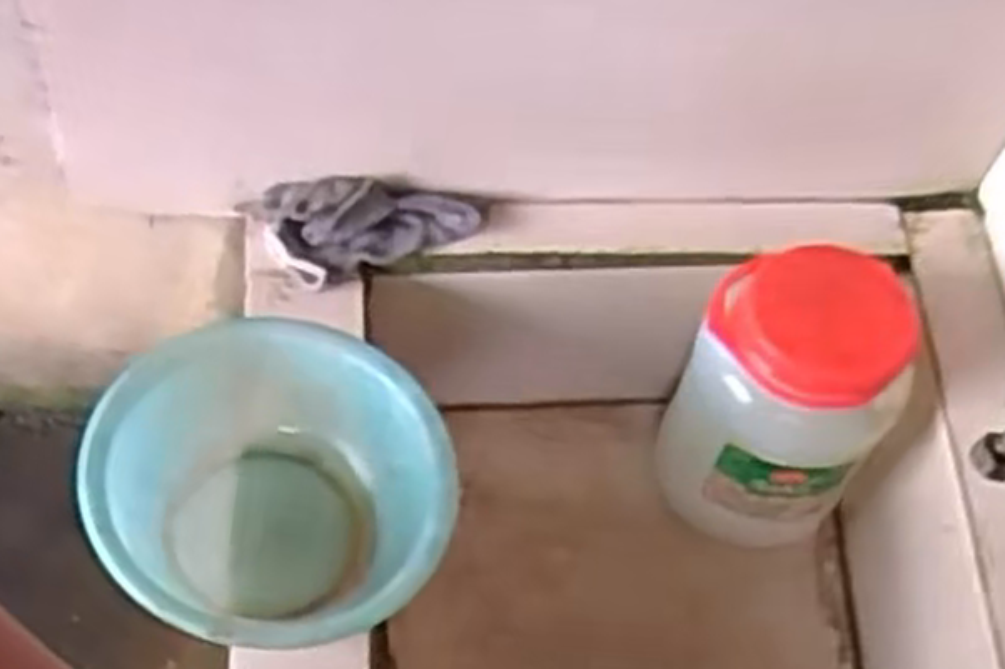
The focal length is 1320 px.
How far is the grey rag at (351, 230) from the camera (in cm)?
113.2
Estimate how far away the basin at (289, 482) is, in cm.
95.8
